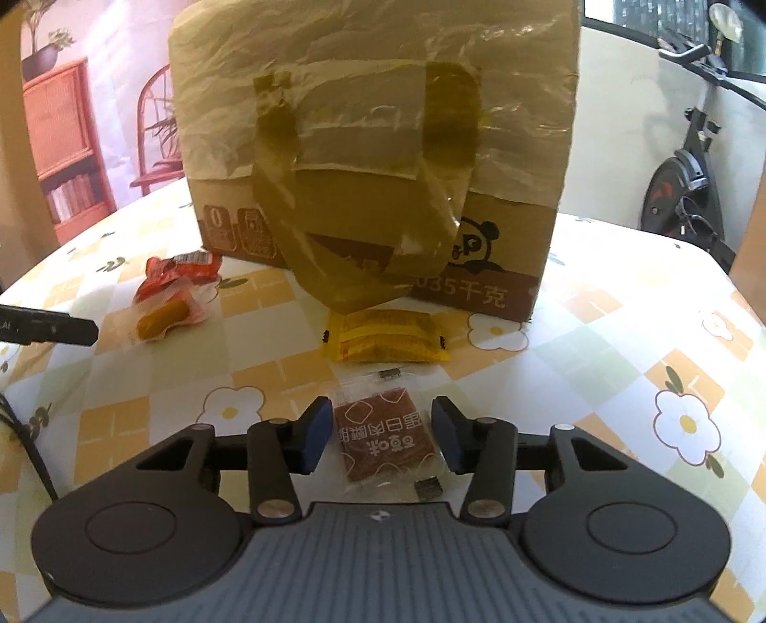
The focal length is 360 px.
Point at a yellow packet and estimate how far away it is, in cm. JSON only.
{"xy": [386, 342], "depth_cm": 19.6}
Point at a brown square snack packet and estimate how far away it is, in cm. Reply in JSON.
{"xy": [386, 441], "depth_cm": 15.9}
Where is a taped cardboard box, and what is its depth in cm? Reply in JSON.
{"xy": [383, 143], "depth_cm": 18.3}
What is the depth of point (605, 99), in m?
1.06
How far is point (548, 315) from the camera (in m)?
0.23
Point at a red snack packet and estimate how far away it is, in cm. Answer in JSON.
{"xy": [180, 270], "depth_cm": 27.3}
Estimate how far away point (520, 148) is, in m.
0.16
